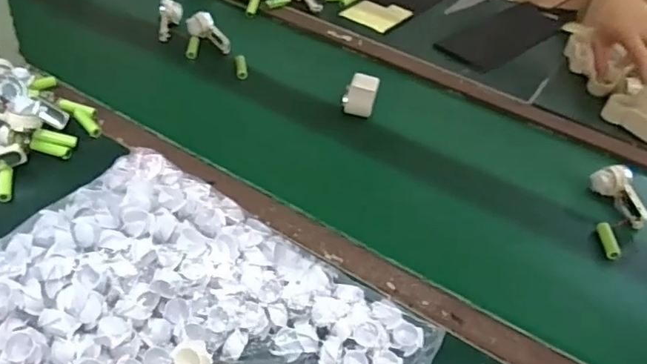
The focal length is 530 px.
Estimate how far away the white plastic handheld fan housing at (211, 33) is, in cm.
89.9
